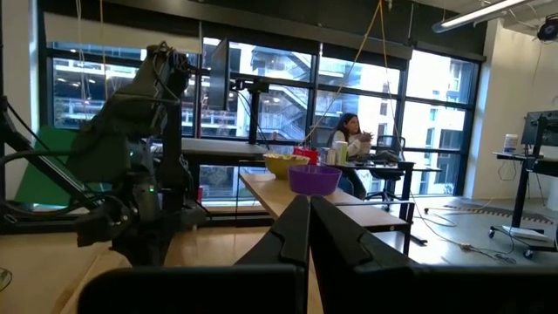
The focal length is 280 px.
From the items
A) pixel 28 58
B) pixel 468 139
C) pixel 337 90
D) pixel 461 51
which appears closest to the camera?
pixel 28 58

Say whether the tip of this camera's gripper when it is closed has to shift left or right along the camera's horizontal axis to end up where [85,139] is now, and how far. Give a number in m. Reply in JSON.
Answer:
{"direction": "left", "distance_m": 0.240}

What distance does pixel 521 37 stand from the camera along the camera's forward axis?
3.98m

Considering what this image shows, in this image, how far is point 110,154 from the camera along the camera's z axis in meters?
0.33

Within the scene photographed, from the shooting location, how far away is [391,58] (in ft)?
12.19

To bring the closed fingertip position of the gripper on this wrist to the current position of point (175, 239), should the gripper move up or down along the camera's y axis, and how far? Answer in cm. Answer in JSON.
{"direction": "down", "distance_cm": 17.0}

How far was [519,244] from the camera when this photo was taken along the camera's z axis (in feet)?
9.29

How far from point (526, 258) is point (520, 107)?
103.34 inches

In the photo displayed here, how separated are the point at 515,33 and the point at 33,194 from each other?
5981 millimetres

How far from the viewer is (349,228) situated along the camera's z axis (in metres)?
0.07

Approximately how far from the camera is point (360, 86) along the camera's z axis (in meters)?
3.67

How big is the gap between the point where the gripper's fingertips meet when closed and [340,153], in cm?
246.3

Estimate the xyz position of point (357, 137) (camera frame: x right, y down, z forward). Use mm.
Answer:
(773, -209, 2998)

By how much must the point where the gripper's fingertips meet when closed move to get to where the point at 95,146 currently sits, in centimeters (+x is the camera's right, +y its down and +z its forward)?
(-22.9, -3.1, 21.6)

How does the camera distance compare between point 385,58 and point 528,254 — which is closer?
point 528,254

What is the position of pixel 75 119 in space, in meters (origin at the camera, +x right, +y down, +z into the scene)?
(-2.131, -0.379, 2.867)

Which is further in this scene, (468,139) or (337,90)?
(468,139)

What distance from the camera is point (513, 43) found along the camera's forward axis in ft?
13.03

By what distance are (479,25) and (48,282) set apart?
506.8cm

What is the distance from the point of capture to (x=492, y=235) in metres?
3.00

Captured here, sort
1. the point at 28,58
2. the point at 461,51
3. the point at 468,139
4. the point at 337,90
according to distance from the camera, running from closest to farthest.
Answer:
the point at 28,58 → the point at 337,90 → the point at 461,51 → the point at 468,139

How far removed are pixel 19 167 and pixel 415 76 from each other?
4.54 m

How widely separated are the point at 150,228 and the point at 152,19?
314.4 cm

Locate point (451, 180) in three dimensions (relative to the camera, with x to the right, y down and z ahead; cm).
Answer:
(252.6, 36.1, 428.5)

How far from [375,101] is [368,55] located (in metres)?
0.59

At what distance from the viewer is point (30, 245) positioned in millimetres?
563

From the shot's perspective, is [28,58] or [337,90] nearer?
[28,58]
